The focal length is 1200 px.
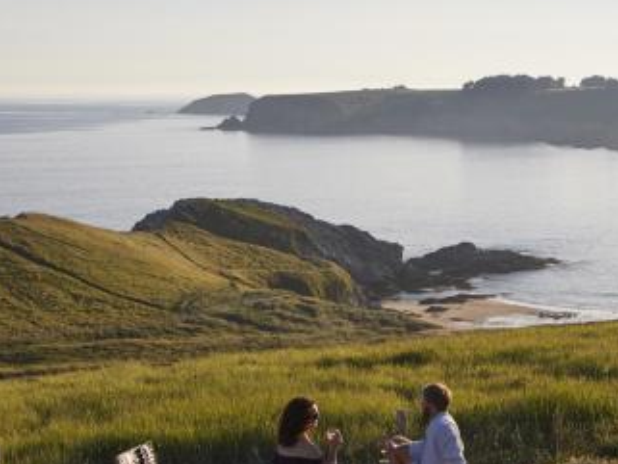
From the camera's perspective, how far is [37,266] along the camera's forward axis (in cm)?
5695

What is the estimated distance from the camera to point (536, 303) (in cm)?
6919

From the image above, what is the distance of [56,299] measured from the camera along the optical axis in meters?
53.4

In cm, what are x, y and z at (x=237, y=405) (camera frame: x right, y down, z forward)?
(-88, 215, 1495)

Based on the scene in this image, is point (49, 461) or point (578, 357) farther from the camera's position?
point (578, 357)

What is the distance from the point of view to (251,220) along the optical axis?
263 ft

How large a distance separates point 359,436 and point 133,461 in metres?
2.80

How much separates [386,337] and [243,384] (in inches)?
1218

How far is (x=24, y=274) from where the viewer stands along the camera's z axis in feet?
182

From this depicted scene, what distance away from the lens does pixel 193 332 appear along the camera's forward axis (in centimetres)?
4983

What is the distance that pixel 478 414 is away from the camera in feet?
45.3

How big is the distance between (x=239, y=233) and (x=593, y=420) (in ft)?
213

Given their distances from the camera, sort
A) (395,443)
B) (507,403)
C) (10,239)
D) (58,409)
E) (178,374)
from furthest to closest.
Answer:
(10,239)
(178,374)
(58,409)
(507,403)
(395,443)

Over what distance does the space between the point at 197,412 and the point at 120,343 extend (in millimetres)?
31215

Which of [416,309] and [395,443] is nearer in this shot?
[395,443]

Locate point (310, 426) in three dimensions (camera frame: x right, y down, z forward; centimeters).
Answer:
(2, 174, 1073)

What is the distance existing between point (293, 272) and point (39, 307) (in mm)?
20078

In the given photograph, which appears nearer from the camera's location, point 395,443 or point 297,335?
point 395,443

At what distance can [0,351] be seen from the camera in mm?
44456

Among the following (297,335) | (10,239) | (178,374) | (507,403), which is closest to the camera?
(507,403)

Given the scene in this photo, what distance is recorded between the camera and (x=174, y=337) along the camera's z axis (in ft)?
158

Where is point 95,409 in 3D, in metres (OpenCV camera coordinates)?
(-2.92, 2.42, 16.62)

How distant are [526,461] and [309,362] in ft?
32.9
